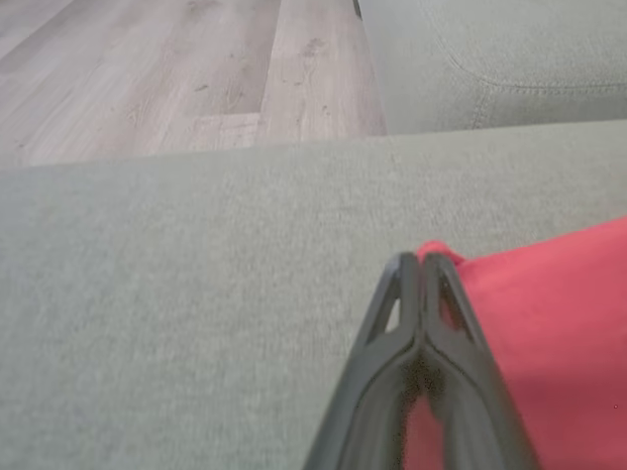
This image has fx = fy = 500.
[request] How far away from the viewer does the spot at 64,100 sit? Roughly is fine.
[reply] 1257 millimetres.
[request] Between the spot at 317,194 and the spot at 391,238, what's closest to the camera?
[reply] The spot at 391,238.
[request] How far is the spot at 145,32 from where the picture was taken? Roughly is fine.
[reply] 1567 millimetres.
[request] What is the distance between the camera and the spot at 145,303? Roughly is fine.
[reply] 204 millimetres.
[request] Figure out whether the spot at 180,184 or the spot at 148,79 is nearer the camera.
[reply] The spot at 180,184.
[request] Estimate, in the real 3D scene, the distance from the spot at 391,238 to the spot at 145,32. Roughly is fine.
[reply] 1572 millimetres.
